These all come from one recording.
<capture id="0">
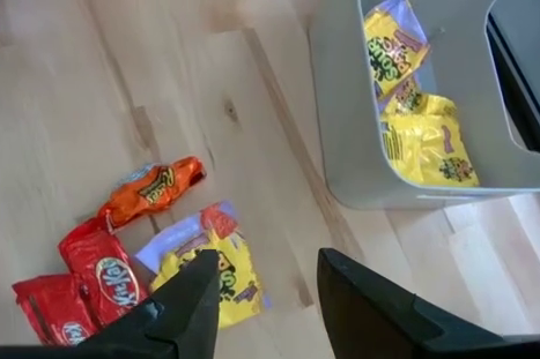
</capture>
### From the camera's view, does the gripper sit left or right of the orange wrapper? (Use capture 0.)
right

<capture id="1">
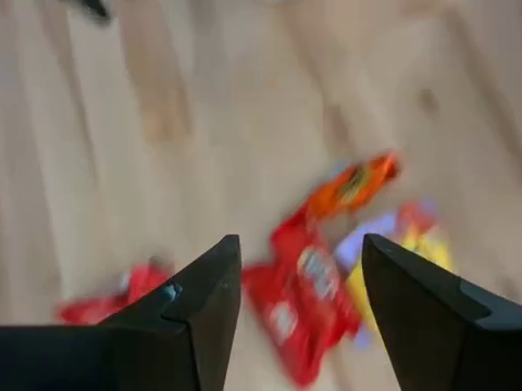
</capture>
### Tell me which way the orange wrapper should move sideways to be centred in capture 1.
left

